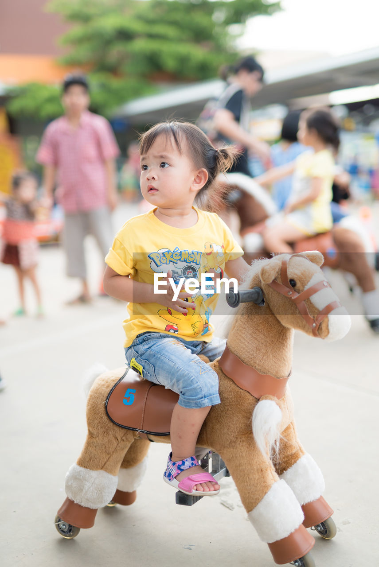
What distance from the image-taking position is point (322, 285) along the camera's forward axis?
1.60 meters

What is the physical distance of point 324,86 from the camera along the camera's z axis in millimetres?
14273

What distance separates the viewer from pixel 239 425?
5.54ft

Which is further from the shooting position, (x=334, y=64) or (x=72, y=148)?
(x=334, y=64)

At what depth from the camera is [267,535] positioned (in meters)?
1.64

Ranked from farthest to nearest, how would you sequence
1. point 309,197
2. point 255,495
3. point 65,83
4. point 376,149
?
1. point 376,149
2. point 65,83
3. point 309,197
4. point 255,495

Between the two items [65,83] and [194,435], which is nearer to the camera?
[194,435]

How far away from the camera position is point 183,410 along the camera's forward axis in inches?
66.3

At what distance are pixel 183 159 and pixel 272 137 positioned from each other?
1770 cm

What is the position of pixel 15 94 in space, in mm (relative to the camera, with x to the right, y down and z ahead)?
(-7022, -7621, 21578)

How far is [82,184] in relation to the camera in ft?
17.2

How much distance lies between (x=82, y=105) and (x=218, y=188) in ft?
11.5

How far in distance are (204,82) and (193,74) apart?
0.76 meters

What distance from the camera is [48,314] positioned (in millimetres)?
5293

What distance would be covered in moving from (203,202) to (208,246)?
28cm

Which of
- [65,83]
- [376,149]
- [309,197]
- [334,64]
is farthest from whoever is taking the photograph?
[376,149]

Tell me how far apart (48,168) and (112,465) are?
4.06 m

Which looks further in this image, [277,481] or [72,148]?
[72,148]

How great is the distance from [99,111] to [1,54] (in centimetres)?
511

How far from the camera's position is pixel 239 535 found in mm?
1993

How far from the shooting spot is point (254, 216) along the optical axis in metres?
4.64

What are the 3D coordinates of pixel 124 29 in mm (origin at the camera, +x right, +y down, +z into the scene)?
(-3028, -11793, 24875)

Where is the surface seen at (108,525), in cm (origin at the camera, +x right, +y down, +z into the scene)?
(-32, 95, 210)
